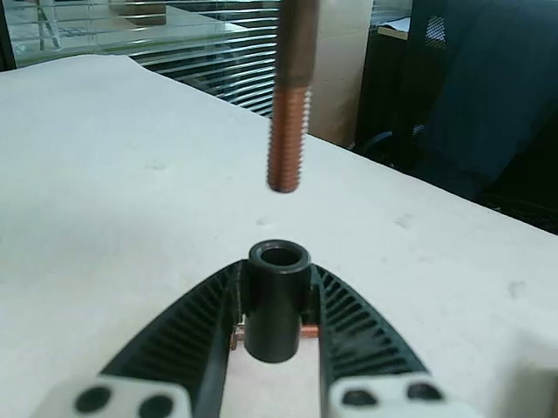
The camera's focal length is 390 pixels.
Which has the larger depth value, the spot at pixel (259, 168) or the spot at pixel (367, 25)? The spot at pixel (367, 25) is further away.
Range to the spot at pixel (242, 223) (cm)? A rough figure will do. Close to 36 cm.
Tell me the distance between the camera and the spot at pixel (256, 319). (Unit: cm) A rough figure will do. Its depth is about 13 cm.
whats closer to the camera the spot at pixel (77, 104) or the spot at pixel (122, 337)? The spot at pixel (122, 337) sits closer.
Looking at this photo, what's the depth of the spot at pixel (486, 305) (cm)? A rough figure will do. 31 cm.
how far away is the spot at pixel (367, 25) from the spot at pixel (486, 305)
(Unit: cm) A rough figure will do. roughly 159 cm
